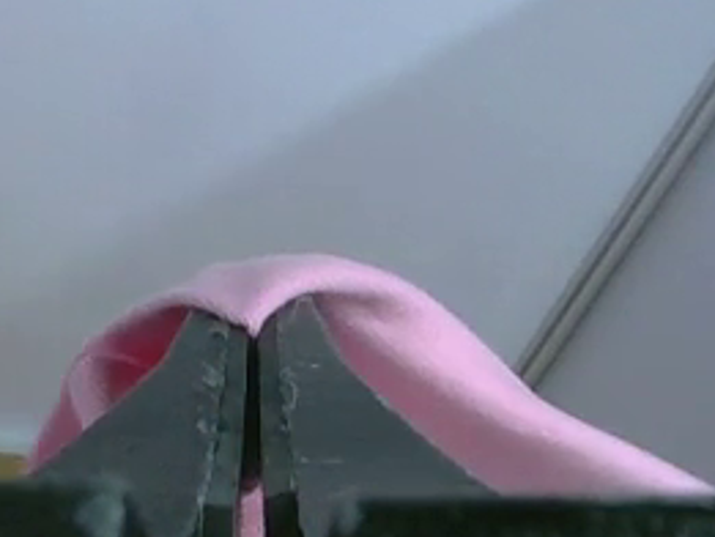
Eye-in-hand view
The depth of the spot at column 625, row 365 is 1187 mm.
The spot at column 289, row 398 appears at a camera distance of 97 mm.
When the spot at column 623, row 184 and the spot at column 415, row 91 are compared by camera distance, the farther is the spot at column 623, row 184.
